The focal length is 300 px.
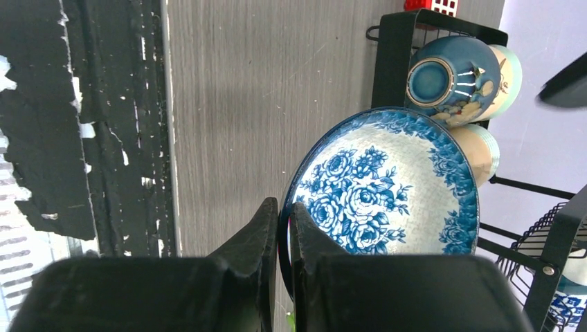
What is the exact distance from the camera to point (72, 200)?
0.229 m

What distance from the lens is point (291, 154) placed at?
363 millimetres

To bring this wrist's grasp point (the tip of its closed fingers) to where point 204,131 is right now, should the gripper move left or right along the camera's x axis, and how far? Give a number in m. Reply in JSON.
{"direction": "left", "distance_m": 0.079}

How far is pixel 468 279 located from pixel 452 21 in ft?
1.520

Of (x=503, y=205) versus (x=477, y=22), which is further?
(x=503, y=205)

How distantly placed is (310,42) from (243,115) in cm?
11.8

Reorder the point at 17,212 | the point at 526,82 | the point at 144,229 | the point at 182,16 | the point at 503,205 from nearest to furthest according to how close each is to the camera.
1. the point at 17,212
2. the point at 182,16
3. the point at 144,229
4. the point at 526,82
5. the point at 503,205

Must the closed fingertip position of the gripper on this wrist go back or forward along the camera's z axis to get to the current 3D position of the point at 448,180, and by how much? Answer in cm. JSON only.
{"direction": "forward", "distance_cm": 2.3}

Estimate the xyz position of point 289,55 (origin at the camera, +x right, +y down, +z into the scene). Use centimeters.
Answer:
(-0.1, -12.4, 32.6)

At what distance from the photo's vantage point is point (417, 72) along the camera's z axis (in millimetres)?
382

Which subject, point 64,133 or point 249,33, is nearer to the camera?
point 64,133

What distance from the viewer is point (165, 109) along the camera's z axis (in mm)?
259

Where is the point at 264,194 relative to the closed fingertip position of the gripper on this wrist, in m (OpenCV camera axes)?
(-0.027, 0.010, 0.202)

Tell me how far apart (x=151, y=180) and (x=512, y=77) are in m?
0.483

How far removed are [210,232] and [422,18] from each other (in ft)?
1.185

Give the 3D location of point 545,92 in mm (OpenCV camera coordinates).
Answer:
(99, -30, 115)

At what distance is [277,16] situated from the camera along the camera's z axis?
11.99 inches

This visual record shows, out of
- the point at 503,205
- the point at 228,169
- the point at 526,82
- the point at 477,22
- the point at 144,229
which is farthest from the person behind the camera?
the point at 503,205

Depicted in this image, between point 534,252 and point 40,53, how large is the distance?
459 mm

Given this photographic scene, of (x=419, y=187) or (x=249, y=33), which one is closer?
(x=419, y=187)

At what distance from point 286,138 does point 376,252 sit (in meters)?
0.192

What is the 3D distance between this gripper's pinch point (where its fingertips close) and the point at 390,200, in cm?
7.9

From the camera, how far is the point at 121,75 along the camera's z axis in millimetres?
231

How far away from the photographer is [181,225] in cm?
29.5

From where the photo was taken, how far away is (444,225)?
0.180 metres

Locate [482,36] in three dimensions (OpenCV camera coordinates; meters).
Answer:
(0.304, -0.210, 0.467)

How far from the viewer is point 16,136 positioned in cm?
20.0
